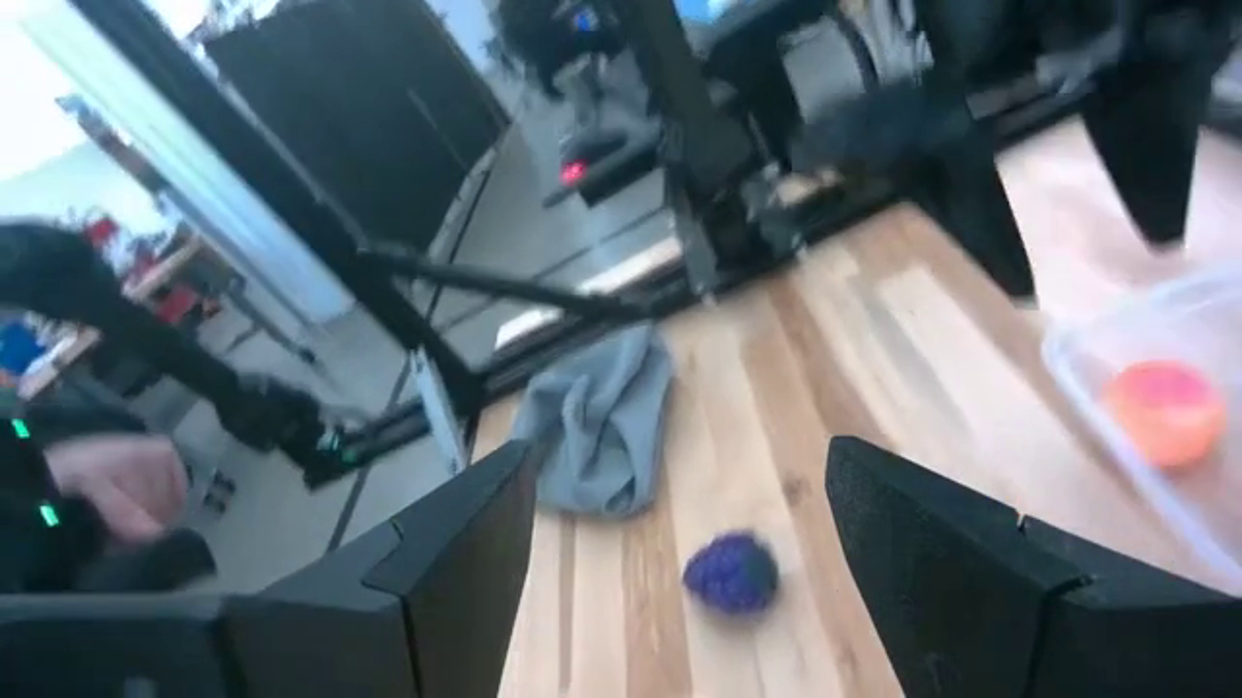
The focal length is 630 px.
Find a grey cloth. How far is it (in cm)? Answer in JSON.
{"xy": [588, 419], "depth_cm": 54.1}
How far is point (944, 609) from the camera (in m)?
0.074
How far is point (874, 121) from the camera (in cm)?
21.8
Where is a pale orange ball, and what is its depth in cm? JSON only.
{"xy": [1161, 398], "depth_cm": 31.7}
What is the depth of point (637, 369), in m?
0.574
